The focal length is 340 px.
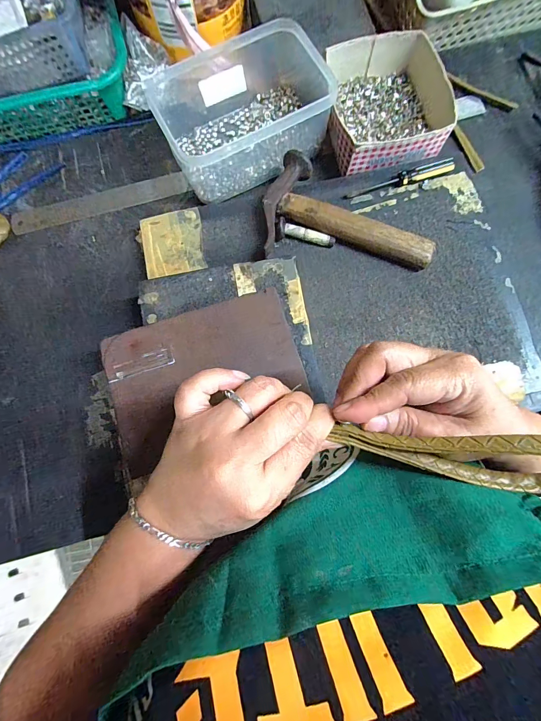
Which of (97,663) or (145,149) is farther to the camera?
(145,149)

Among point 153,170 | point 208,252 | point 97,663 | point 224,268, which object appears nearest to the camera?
point 97,663

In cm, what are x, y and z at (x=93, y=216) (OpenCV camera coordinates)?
(-22.7, -18.5, 43.3)

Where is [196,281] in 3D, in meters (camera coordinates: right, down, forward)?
(-0.077, -0.083, 0.352)

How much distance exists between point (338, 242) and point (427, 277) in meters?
0.110

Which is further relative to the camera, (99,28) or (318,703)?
(99,28)

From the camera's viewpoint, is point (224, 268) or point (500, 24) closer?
point (224, 268)

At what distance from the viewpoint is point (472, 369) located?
0.180m

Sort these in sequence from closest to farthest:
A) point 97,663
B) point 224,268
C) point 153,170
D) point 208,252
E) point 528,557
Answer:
point 528,557
point 97,663
point 224,268
point 208,252
point 153,170

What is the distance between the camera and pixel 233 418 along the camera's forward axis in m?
0.171

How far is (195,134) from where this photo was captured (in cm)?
44.5

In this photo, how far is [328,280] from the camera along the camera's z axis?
1.285 feet

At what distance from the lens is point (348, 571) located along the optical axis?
0.164 metres

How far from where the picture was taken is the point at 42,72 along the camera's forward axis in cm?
38.4

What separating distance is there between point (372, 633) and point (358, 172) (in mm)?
446

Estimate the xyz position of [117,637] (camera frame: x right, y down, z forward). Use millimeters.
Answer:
(-83, 151, 184)

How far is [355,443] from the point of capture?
0.188m

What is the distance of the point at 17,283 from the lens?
41.6cm

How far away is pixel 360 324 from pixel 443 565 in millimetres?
260

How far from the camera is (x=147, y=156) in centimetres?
44.8

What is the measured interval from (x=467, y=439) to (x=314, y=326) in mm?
230

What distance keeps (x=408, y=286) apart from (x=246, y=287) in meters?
0.188

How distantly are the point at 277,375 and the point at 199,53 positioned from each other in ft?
1.317
